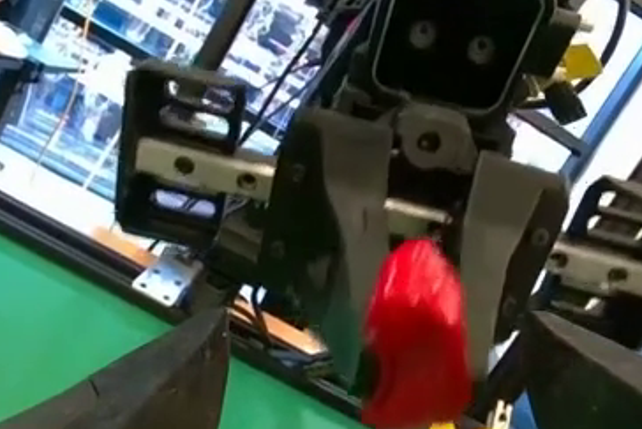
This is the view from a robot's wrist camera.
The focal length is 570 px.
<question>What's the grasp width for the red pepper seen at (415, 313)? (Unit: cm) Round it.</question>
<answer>2cm</answer>
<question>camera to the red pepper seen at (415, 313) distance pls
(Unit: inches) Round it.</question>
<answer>4in</answer>
